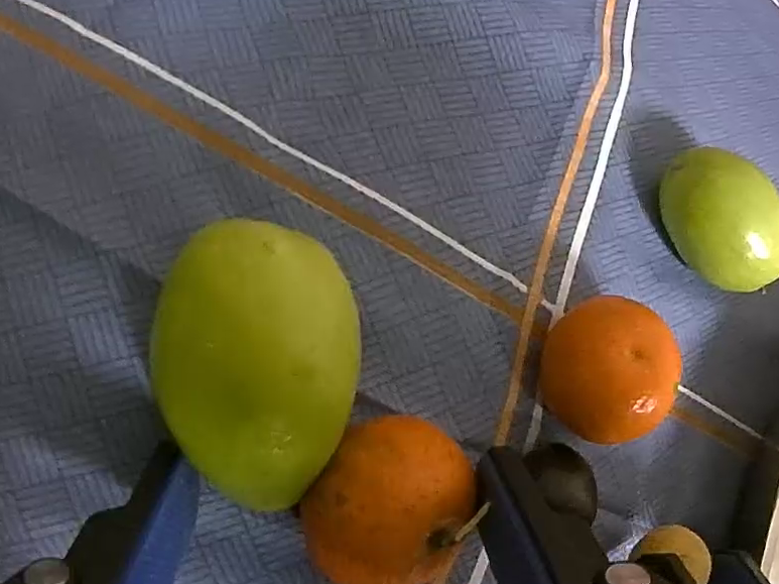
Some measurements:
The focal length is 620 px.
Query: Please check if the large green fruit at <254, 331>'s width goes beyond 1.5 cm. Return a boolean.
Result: True
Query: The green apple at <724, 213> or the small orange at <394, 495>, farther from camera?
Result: The green apple.
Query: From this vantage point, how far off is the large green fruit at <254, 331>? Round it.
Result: 10 cm.
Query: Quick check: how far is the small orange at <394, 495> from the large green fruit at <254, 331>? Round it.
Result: 4 cm.
